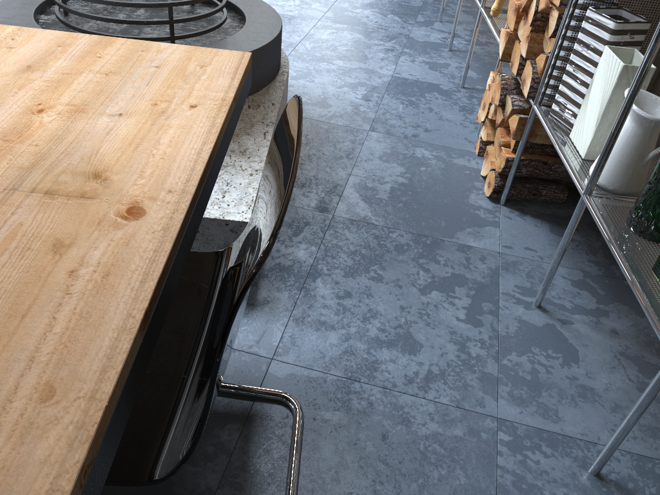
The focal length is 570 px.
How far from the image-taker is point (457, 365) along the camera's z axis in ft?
5.16

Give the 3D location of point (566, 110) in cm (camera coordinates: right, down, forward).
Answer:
(76, -44, 184)

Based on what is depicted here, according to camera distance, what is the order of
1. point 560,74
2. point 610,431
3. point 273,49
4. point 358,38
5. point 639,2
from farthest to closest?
1. point 358,38
2. point 273,49
3. point 560,74
4. point 639,2
5. point 610,431

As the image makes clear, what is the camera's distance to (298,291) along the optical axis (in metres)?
1.74

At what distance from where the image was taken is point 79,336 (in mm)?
607

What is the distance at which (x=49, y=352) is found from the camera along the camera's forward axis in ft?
1.93

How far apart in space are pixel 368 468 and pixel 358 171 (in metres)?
1.30

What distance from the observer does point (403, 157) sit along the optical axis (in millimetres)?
2447

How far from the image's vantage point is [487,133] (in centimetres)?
242

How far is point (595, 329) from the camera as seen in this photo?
5.71 feet

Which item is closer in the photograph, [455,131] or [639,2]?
[639,2]

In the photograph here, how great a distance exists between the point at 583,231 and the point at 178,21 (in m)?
1.68

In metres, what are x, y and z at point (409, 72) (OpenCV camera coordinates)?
(0.45, -0.98, 3.21)

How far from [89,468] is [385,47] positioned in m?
3.34

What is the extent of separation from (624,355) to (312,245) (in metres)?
1.01

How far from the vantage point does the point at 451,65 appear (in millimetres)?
3358

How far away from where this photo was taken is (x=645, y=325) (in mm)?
1776

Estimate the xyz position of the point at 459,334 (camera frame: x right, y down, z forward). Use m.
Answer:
(0.38, 0.26, 1.67)

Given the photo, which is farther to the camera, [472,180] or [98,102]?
[472,180]

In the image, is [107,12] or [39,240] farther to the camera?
[107,12]

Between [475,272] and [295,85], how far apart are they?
1.52m

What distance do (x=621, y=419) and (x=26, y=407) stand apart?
56.7 inches

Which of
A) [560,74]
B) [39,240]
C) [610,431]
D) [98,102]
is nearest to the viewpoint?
[39,240]
